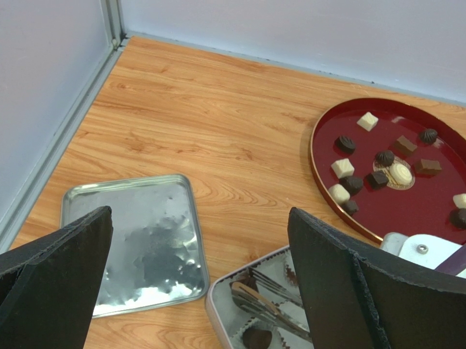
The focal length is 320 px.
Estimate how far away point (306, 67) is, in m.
0.673
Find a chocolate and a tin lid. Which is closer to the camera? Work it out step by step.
Chocolate: at (461, 217), depth ≈ 47.1 cm
Tin lid: at (157, 277), depth ≈ 41.1 cm
Depths: 41.1 < 47.1
Closer: tin lid
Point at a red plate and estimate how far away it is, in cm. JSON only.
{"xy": [409, 211], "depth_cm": 48.8}
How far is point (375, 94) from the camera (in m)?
0.631
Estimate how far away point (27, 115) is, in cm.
48.7
